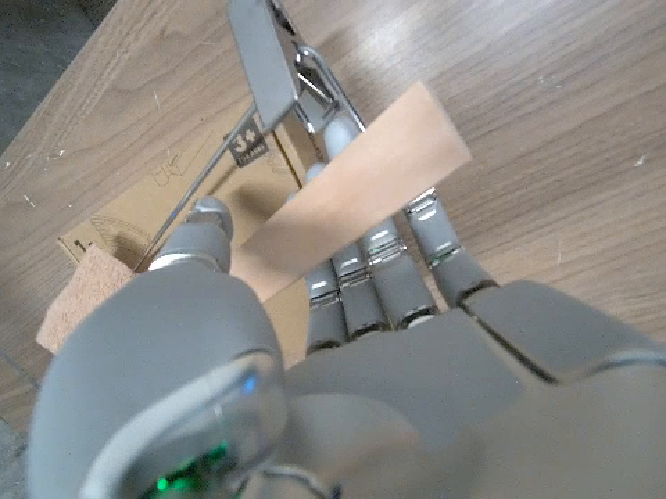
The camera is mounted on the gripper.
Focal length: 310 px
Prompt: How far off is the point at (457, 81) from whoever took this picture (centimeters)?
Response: Roughly 18.7 centimetres from the viewpoint.

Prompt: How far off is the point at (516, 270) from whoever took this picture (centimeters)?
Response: Roughly 22.4 centimetres from the viewpoint.

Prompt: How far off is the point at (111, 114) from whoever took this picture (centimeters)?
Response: Roughly 25.8 centimetres from the viewpoint.

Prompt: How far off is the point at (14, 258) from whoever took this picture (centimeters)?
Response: Roughly 37.8 centimetres from the viewpoint.

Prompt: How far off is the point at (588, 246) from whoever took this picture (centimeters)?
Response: Roughly 20.5 centimetres from the viewpoint.

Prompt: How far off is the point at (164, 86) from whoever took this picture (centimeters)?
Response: Roughly 23.6 centimetres from the viewpoint.

